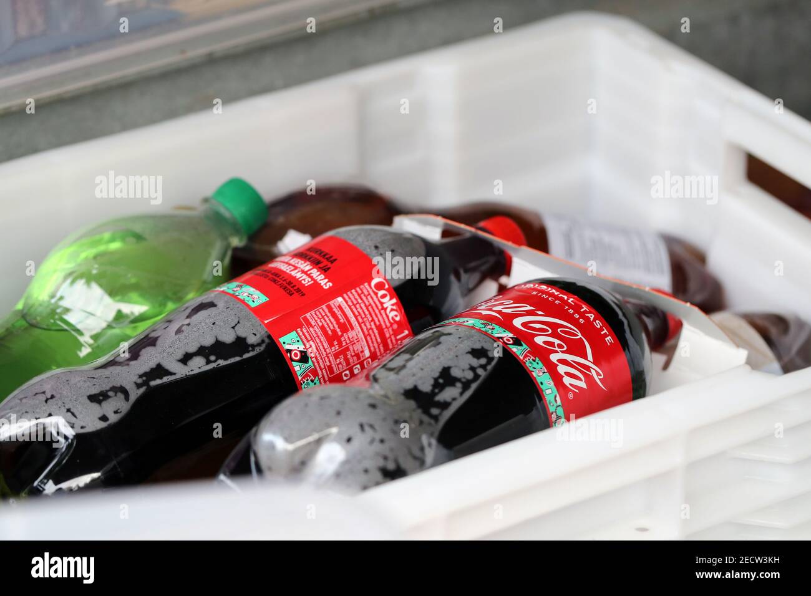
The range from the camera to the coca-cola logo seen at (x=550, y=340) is 27.2 inches.
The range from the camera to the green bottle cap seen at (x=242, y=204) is 32.8 inches.
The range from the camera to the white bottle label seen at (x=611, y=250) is 34.6 inches.
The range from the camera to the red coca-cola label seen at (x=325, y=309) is 27.8 inches.
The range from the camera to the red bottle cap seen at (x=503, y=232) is 31.5 inches.
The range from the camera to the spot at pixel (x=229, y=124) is 34.6 inches.
